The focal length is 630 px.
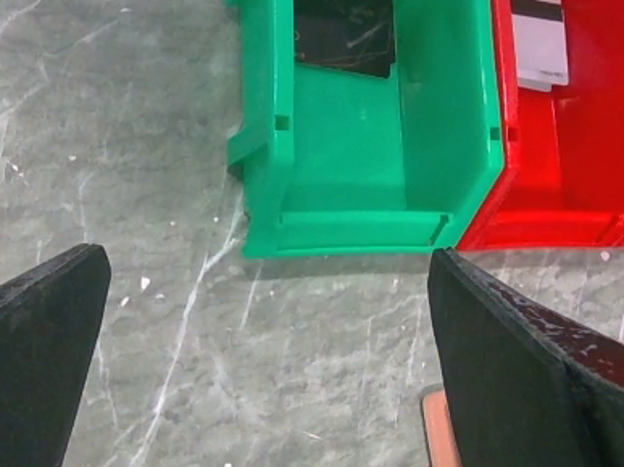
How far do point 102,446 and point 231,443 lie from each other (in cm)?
6.4

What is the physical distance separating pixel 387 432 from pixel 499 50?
0.22m

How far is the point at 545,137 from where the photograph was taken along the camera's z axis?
0.43m

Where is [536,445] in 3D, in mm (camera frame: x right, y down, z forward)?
(30, 28, 87)

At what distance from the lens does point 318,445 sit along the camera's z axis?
1.143 feet

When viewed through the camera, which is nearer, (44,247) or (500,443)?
(500,443)

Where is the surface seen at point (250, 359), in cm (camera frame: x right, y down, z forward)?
(-3.2, 6.6, 33.7)

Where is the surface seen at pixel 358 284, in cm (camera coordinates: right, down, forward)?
(2.6, 2.8, 36.4)

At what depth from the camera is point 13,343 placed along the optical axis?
9.8cm

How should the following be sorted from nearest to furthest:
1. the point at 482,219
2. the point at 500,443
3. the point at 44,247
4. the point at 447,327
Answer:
1. the point at 500,443
2. the point at 447,327
3. the point at 44,247
4. the point at 482,219

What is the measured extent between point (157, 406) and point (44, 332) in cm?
21.9

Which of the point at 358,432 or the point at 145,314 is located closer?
the point at 145,314

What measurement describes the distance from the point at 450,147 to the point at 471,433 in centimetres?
25.2

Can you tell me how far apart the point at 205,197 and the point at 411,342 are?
0.482 feet

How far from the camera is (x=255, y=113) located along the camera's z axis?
0.31 meters

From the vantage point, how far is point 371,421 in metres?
0.36

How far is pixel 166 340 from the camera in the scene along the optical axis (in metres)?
0.32

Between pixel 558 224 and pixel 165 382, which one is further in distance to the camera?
pixel 558 224

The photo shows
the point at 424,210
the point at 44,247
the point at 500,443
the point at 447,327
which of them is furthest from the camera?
the point at 424,210

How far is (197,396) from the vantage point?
1.065 feet

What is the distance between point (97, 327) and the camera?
0.462 ft

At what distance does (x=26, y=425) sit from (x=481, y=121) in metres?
0.26

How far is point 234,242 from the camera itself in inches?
13.29
